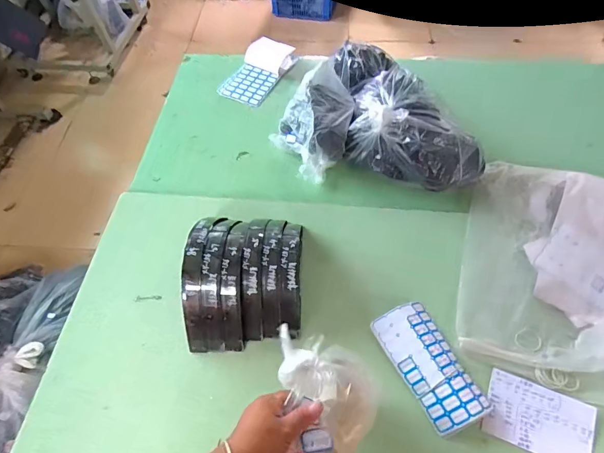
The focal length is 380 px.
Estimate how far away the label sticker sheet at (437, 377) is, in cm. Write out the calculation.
Edge pixels: (392, 308), (470, 425)
Real size ≈ 23.7 cm
Apparent size = √((470 - 392)² + (425 - 308)²) = 141 px
Depth = focal length · real size / apparent size = 380 · 23.7 / 141 = 63.9 cm
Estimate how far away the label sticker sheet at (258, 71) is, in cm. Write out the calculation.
Edge pixels: (281, 42), (237, 101)
Real size ≈ 20.6 cm
Apparent size = √((281 - 237)² + (101 - 42)²) = 74 px
Depth = focal length · real size / apparent size = 380 · 20.6 / 74 = 105.8 cm
